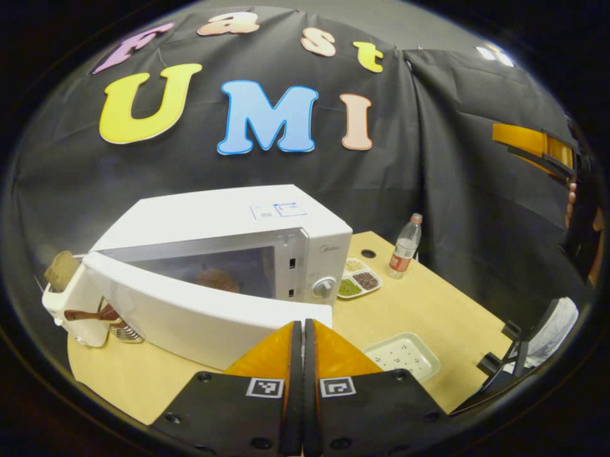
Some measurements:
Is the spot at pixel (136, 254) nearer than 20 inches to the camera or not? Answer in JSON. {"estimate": true}
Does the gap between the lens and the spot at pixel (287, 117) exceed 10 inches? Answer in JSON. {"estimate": true}
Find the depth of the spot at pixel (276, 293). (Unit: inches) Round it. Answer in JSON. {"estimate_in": 15}
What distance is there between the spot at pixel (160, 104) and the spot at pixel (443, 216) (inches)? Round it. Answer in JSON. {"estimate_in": 48}
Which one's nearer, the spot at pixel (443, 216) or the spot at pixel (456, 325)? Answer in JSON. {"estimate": "spot at pixel (456, 325)"}
